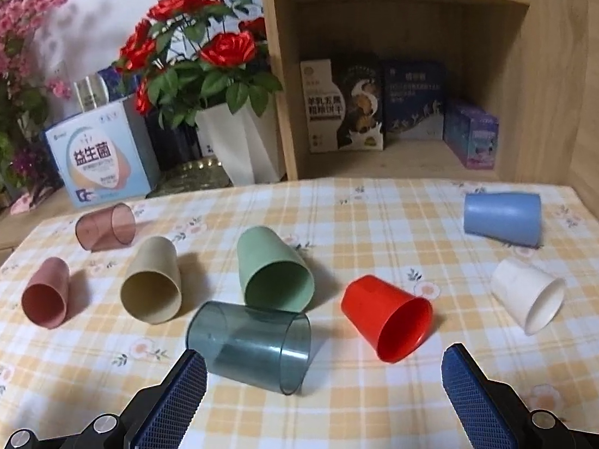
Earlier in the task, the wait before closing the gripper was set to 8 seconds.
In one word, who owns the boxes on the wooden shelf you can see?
Unknown
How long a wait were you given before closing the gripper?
8 seconds
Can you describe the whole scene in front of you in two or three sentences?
Several cups in different colours lie on their sides on a table covered with a checked, floral cloth. Behind them are artificial-looking flowers, some boxes and a wooden shelf. The dark tips of my gripper show at the bottom of the view.
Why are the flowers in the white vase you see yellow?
They aren't yellow; they're red.
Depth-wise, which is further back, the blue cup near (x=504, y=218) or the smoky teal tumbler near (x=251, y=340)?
the blue cup
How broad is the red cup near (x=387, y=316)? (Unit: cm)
5.6 cm
